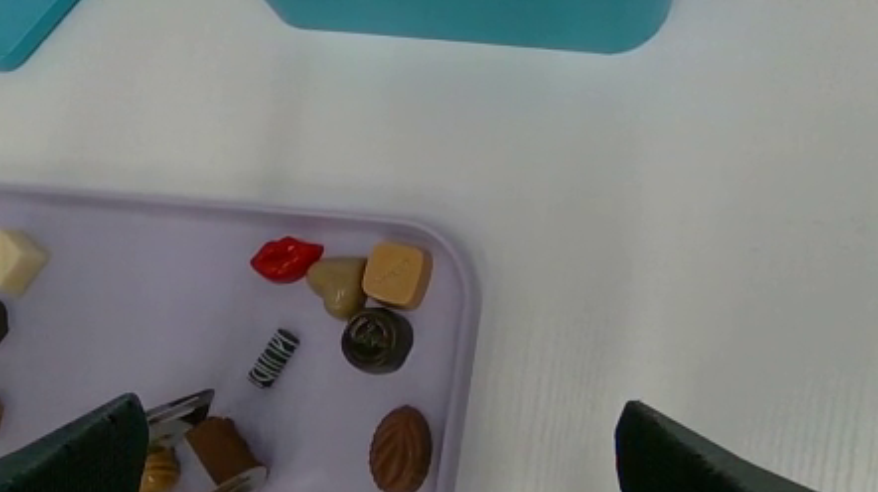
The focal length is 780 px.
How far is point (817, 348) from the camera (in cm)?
28.3
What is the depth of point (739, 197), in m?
0.299
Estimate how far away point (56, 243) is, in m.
0.392
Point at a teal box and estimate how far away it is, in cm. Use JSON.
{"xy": [608, 8], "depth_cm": 29.3}
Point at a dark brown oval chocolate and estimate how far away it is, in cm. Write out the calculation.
Position in the image: (400, 459)
Opposite edges: (370, 452), (432, 452)
Apparent span = 432 - 370 = 62 px
Physical span: about 2.5 cm
Depth = focal length * physical span / apparent span = 780 * 2.5 / 62 = 31.5 cm
